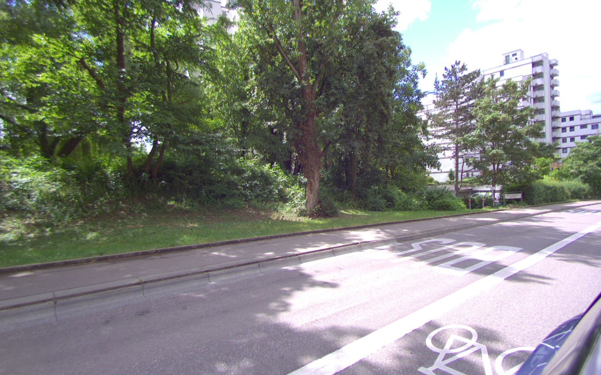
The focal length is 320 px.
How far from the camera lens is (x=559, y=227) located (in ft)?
39.0

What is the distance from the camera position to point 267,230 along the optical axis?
895 centimetres

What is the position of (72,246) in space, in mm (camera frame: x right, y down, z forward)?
(-4904, 1217, 6750)

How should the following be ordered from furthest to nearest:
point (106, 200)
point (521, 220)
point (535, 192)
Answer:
point (535, 192)
point (521, 220)
point (106, 200)

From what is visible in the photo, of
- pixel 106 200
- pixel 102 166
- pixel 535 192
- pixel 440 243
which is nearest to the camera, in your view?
pixel 440 243

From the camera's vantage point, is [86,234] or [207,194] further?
[207,194]

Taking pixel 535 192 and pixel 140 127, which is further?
pixel 535 192

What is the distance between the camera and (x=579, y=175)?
128 feet

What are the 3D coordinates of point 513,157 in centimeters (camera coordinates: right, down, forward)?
(1595, -218, 2414)

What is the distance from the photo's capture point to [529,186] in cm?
2508

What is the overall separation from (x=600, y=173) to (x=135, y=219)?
159 ft

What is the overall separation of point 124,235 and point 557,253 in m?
10.5

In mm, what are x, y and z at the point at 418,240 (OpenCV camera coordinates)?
(3300, 1431, 9004)

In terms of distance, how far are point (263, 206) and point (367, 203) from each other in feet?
25.7

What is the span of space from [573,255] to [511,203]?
1934 cm

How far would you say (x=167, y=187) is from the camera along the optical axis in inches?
530

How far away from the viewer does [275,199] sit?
14.6 m

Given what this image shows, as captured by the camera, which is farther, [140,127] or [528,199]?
[528,199]

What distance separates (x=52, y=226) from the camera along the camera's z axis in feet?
29.7

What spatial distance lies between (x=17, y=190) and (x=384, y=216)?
43.5ft

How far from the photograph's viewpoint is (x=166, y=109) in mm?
10680

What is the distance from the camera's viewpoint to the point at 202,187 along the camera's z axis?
14.1m

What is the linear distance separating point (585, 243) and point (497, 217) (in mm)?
6141
